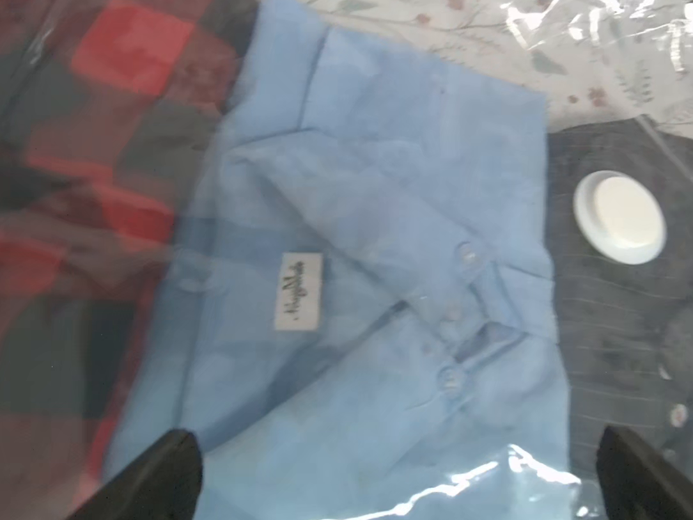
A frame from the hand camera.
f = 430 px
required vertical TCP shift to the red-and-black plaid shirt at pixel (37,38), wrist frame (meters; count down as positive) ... -0.065
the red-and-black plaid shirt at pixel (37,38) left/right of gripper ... left
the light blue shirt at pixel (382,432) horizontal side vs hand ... left
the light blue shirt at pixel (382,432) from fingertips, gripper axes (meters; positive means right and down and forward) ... (-0.012, 0.076, 0.062)
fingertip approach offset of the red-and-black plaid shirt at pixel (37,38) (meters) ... 0.141
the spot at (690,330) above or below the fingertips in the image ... above
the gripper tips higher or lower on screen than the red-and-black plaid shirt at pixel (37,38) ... lower
